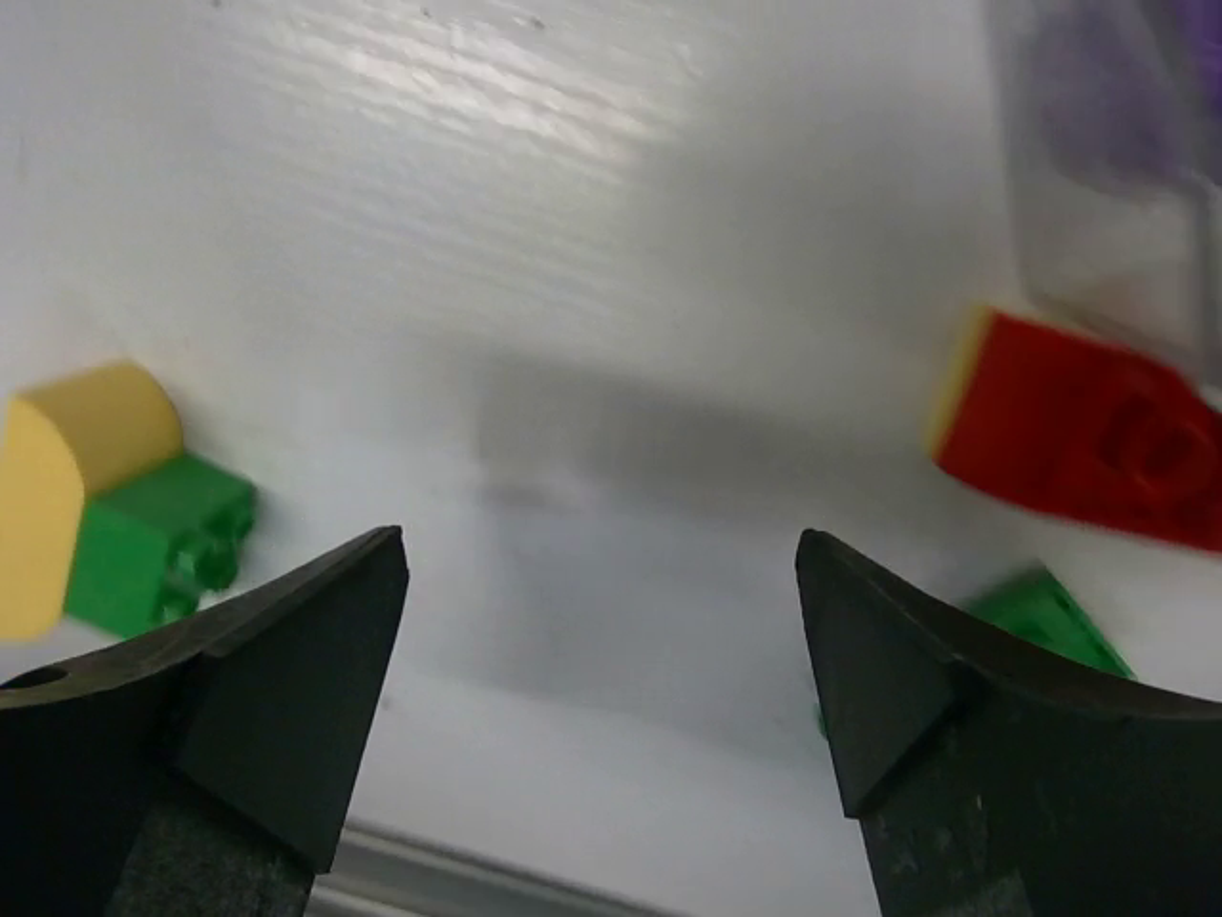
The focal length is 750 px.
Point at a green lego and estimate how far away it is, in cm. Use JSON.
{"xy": [159, 543], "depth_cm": 15.3}
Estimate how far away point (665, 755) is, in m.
0.20
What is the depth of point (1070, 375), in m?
0.13
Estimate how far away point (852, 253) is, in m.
0.15
